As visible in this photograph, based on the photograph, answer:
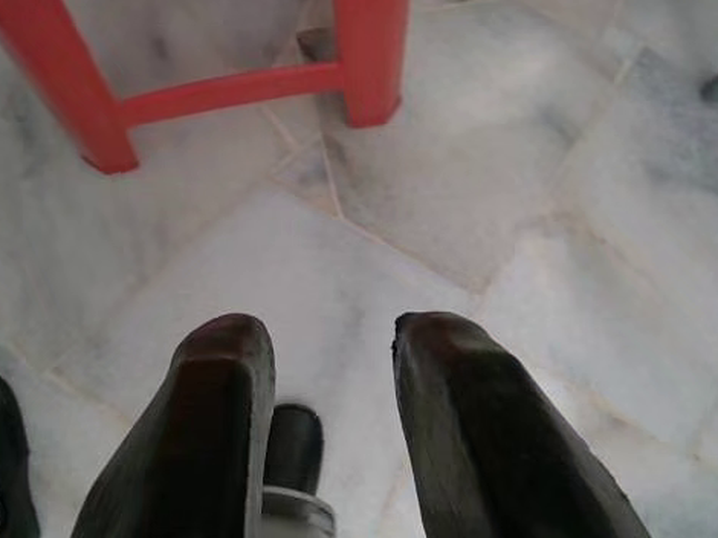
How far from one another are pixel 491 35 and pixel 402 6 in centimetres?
24.0

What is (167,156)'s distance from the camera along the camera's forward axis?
65.1cm

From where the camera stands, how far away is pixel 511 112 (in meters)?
0.69

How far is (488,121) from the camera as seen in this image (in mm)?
684

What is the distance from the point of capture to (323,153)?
665 mm

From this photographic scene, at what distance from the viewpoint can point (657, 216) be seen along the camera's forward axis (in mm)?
691

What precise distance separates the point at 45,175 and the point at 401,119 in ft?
1.27

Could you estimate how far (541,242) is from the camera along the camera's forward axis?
67.7cm

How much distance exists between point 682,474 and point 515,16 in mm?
524

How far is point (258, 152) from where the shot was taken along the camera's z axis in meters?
0.66

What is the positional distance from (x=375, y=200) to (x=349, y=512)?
0.33 meters

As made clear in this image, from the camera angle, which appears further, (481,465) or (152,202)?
(152,202)

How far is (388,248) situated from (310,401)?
181mm

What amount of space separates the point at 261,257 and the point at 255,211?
0.163ft

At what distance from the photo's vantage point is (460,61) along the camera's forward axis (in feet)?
2.26

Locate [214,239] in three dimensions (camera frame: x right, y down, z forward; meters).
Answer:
(-0.154, -0.031, 0.646)

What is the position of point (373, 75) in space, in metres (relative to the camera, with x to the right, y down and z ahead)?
(0.012, -0.173, 0.557)

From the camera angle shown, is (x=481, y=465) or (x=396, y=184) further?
(x=396, y=184)

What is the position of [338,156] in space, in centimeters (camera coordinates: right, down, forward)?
(-2.4, -12.0, 66.6)

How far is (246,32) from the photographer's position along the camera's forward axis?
0.67 metres

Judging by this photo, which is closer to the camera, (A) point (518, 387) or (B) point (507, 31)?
(A) point (518, 387)
